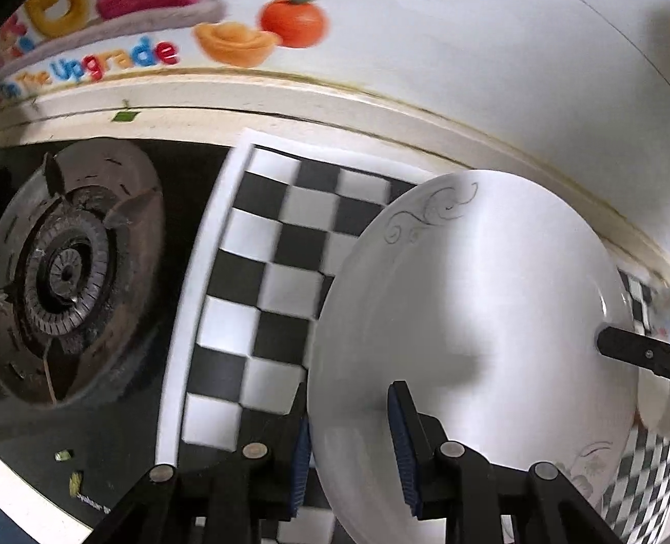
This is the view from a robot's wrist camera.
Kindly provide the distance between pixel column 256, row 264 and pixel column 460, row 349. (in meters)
0.161 meters

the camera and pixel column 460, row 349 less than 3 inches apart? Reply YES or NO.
NO

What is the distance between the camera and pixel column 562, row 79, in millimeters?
193 millimeters

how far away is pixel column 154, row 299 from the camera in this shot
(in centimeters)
21.9 centimeters

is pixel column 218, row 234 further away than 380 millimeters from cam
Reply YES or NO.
NO

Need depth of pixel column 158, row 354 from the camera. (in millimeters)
208 millimeters

